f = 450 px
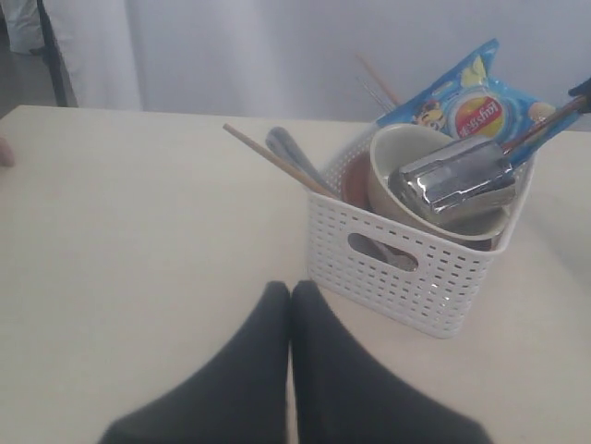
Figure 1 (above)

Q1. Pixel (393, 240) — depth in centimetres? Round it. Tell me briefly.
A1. The camera is 32cm from pixel (393, 240).

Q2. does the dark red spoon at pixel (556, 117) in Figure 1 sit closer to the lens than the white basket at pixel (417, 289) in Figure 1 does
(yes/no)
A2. No

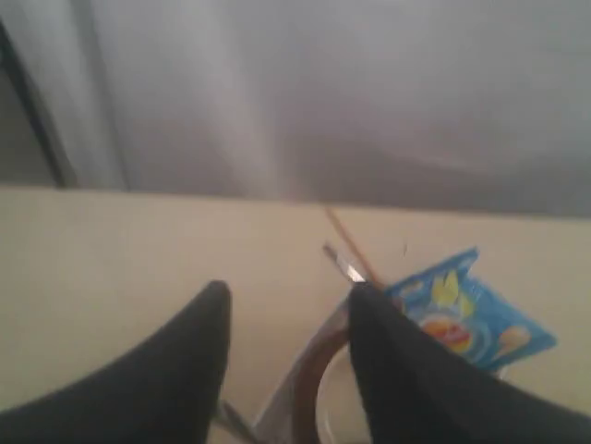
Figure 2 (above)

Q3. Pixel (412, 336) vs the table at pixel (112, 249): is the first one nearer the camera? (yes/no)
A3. Yes

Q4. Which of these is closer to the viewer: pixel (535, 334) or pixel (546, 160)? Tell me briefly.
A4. Pixel (535, 334), by the look of it.

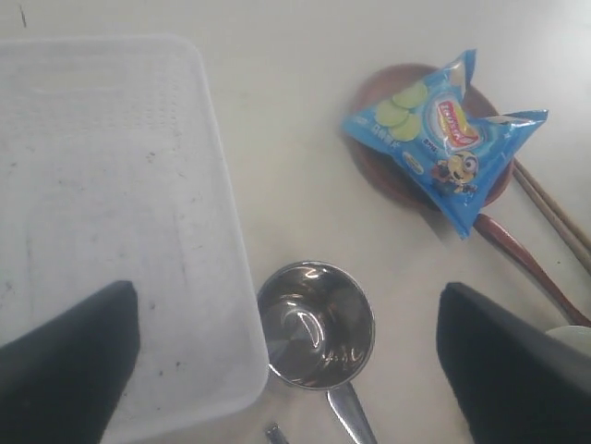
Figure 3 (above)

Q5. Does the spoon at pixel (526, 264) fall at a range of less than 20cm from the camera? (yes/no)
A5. No

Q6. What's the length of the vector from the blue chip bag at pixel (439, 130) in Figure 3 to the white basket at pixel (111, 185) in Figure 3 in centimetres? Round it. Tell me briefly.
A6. Around 23cm, point to point.

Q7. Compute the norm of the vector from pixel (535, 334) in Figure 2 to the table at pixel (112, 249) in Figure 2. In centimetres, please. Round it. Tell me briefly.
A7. Estimated: 49cm.

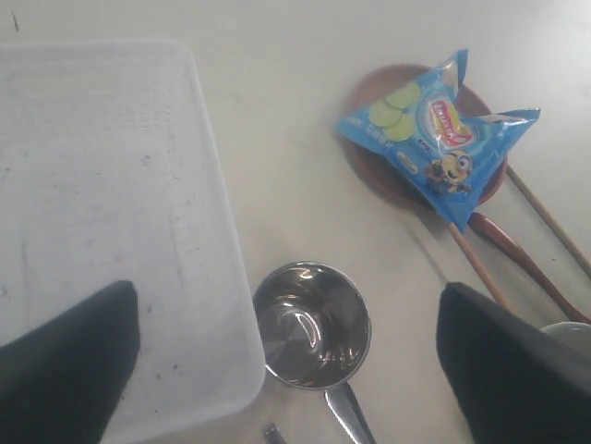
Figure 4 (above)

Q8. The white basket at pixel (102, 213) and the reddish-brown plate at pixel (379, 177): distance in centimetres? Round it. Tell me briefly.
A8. ~20cm

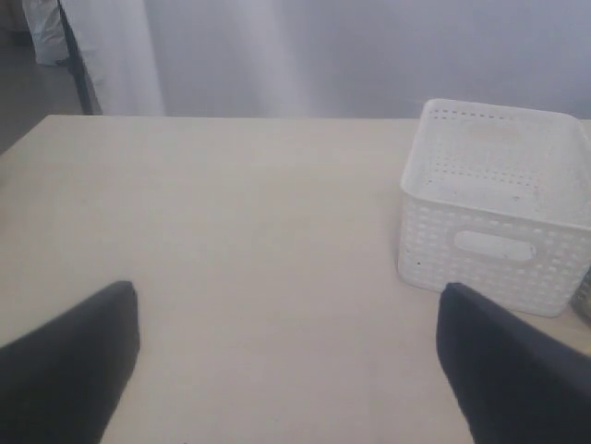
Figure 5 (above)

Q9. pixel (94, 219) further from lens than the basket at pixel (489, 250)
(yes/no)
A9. Yes

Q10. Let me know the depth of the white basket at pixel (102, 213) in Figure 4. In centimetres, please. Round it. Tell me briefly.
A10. Close to 30cm.

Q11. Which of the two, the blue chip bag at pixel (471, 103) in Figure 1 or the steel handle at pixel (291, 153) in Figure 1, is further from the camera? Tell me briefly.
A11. It would be the blue chip bag.

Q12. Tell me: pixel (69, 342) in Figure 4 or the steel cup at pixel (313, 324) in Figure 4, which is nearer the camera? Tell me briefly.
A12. Pixel (69, 342) in Figure 4 is in front.

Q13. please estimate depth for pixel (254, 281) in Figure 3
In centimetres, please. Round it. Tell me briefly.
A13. It's about 31cm away.

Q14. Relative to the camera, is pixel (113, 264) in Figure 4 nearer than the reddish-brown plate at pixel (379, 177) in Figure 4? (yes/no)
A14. Yes

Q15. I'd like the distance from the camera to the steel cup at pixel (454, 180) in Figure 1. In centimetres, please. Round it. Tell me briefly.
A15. Maybe 34cm.

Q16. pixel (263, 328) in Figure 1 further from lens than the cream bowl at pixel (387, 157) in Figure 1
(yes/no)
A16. No

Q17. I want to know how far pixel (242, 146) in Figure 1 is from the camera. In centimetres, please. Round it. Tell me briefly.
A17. Roughly 62cm.

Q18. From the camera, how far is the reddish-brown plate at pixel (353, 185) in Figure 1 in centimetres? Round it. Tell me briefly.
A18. 38cm, roughly.

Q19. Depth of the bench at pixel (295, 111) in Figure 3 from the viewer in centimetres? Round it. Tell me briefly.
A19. Maybe 38cm.

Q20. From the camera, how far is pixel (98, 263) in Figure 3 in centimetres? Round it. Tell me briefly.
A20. Roughly 29cm.

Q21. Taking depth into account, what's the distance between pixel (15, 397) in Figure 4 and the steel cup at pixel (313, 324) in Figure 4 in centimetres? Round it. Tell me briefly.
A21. Looks like 23cm.

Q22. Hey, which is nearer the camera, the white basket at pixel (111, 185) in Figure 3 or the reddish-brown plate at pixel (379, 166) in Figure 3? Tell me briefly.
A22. The white basket is closer.

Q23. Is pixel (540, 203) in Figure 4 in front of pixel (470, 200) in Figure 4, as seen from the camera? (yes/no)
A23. No

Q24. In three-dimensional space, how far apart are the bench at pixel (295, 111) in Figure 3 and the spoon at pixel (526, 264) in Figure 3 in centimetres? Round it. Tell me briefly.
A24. Roughly 22cm.

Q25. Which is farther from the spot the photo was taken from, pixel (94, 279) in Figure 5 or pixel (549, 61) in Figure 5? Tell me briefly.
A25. Pixel (549, 61) in Figure 5 sits farther back.

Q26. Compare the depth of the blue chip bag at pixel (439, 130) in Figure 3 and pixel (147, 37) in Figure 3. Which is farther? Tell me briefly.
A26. The farther one is the blue chip bag at pixel (439, 130) in Figure 3.

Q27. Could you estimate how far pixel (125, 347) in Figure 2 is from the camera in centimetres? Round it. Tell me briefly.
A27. Its depth is about 50cm.

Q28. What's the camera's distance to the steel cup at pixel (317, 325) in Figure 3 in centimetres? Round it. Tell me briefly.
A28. Somewhere near 29cm.

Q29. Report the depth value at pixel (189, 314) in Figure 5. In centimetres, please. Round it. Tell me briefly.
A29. Depth: 37cm.

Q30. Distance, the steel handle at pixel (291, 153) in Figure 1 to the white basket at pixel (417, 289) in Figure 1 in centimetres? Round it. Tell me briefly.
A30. It comes to 14cm.

